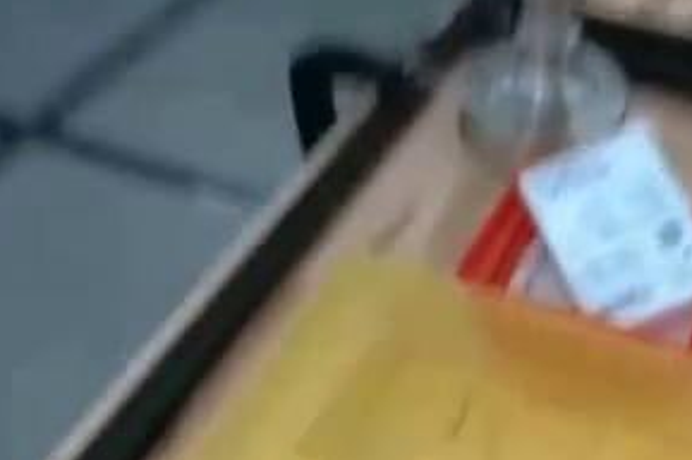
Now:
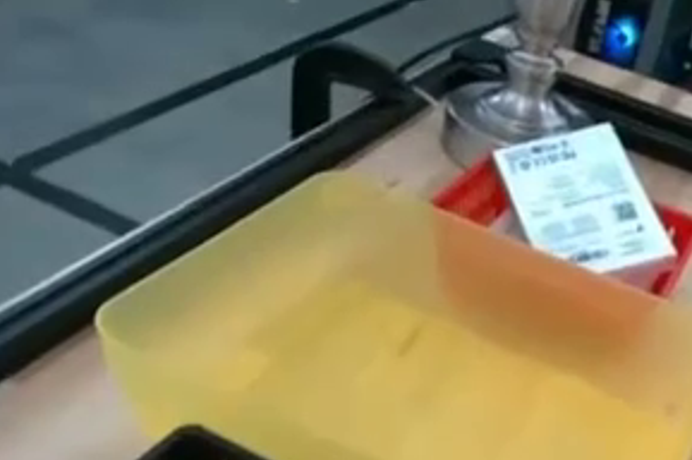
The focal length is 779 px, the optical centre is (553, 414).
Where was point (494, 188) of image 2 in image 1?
[524, 220]
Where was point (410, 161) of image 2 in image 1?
[430, 169]
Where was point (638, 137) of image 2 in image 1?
[675, 79]
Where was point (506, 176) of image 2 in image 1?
[535, 208]
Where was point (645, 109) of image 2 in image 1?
[682, 44]
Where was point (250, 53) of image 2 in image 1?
out of view
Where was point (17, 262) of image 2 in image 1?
[63, 228]
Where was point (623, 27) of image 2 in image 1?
out of view
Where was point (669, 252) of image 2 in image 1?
out of view
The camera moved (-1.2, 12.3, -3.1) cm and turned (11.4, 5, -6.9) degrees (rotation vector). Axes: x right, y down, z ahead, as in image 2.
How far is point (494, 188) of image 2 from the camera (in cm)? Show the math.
Same point in image 1: (524, 220)
Lens distortion: small
With the camera's turn undone = (524, 220) rotated by (-11.4, -5, 6.9) degrees = (471, 372)
Shift in y = 372 - 188 = 184 px
Pixels from centre = 372 - 414 = -42 px
Depth = (focal length · move down - pixels from centre · move ahead) / shift = (779 · 12.3 - (-42) · (-3.1)) / 184 = (9581.7 - 130.2) / 184 = 9451.5 / 184 = 51.4 cm
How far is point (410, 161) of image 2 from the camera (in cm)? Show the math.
Same point in image 1: (430, 169)
Lens distortion: small
With the camera's turn undone = (430, 169) rotated by (-11.4, -5, 6.9) degrees = (387, 312)
Shift in y = 312 - 161 = 151 px
Pixels from centre = 312 - 414 = -102 px
Depth = (focal length · move down - pixels from centre · move ahead) / shift = (779 · 12.3 - (-102) · (-3.1)) / 151 = (9581.7 - 316.2) / 151 = 9265.5 / 151 = 61.4 cm
